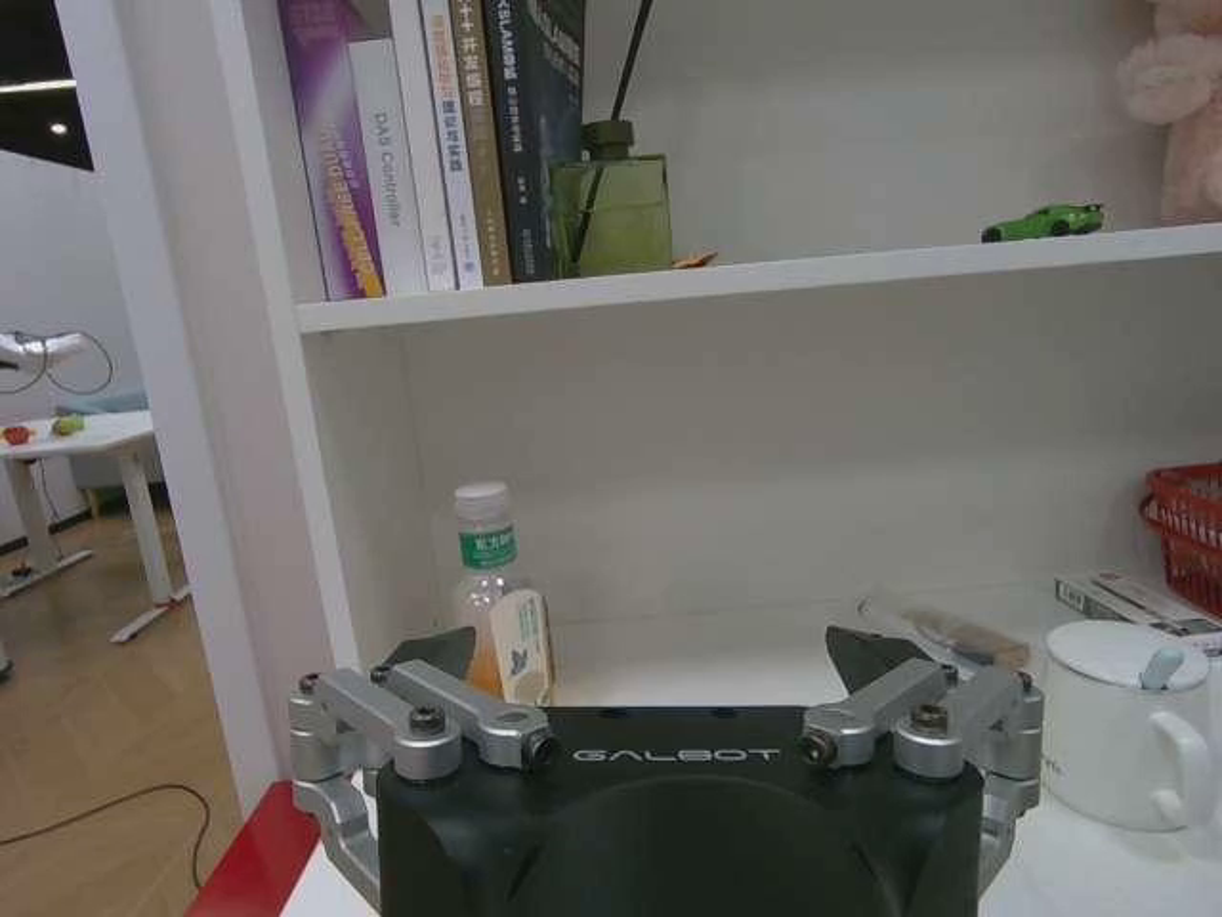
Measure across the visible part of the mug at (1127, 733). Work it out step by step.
True size ≈ 12.2 cm
Opposite edges: (1127, 623), (1127, 828)
Size in the image = 828 − 623 = 205 px
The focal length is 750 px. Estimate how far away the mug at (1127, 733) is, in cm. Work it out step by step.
Depth = focal length × true size / size in the image = 750 × 12.2 / 205 = 44.6 cm
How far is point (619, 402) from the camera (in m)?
0.740
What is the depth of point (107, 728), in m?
2.143
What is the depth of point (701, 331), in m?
0.724
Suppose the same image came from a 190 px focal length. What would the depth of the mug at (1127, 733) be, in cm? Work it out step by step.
Depth = focal length × true size / size in the image = 190 × 12.2 / 205 = 11.3 cm
